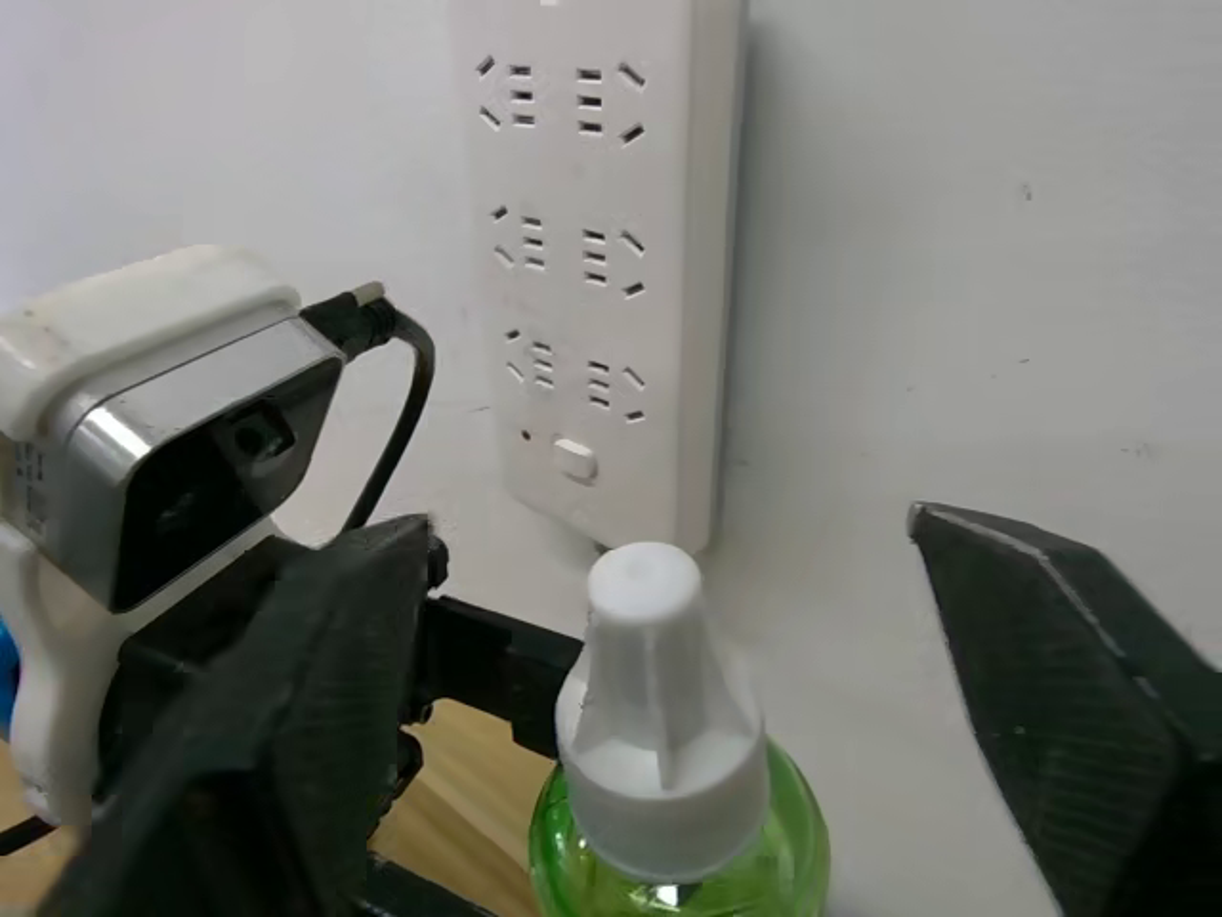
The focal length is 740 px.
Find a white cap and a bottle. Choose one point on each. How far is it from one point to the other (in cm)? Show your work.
White cap: pixel (659, 721), depth ≈ 9.7 cm
Bottle: pixel (673, 810), depth ≈ 9.9 cm
Gap across the image ≈ 1.3 cm
Depth gap = 9.9 - 9.7 = 0.2 cm
Distance = √(gap across the image² + depth gap²) = √(1.3² + 0.2²) = 1.3 cm
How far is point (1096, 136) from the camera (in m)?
0.162
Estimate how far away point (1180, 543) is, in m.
0.183
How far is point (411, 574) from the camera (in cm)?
9.4
